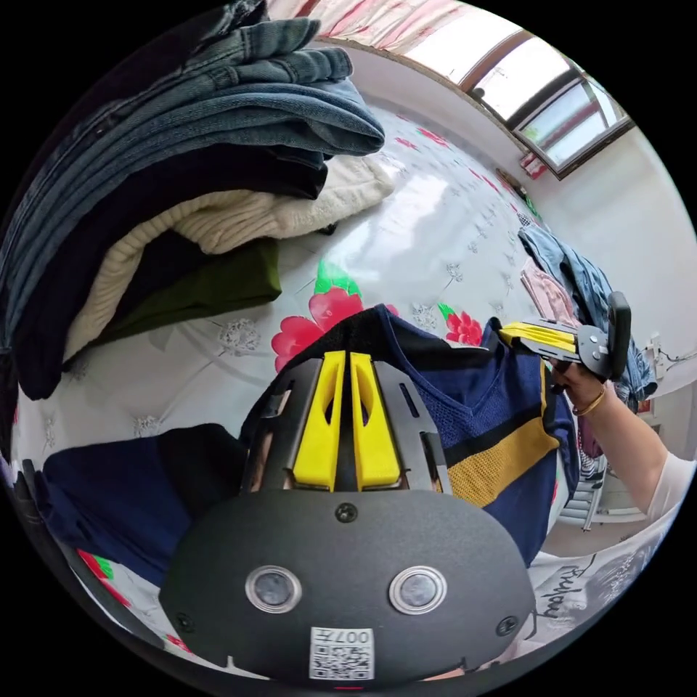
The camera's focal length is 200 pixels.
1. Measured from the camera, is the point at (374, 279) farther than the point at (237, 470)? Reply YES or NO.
YES
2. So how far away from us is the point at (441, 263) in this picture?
30.2 cm
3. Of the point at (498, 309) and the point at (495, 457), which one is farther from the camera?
the point at (498, 309)
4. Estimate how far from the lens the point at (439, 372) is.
23.4 cm
